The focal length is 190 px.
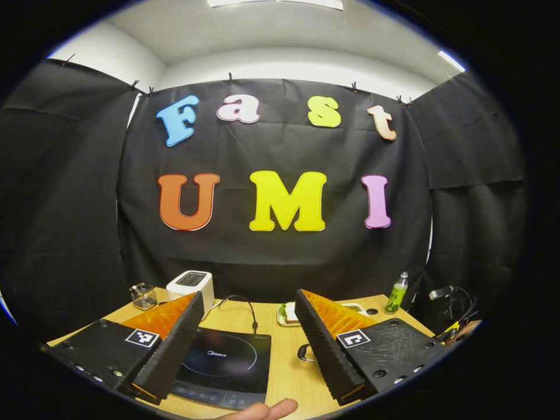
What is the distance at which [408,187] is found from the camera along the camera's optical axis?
818 mm

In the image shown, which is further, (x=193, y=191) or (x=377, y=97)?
(x=377, y=97)

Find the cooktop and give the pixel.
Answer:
(227, 364)

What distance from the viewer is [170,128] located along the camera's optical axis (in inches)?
30.06

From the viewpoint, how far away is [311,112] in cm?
85.5

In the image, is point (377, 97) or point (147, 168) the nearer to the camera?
point (147, 168)

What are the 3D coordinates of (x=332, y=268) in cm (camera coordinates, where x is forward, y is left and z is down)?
(79.8, -24.7, 30.2)

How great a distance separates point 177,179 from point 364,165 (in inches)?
35.88

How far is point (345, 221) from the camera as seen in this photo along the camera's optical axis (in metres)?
0.815

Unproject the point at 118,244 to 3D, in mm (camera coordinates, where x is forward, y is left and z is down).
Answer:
(632, 771, 193)

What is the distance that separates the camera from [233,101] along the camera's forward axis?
0.819 metres

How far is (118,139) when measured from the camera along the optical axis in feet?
2.039

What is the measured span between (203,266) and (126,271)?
44.4 centimetres

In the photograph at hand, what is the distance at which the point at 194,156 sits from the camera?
2.560 feet

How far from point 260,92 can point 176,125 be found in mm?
503

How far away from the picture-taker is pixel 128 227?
0.708 meters

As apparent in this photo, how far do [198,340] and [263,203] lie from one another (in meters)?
0.640
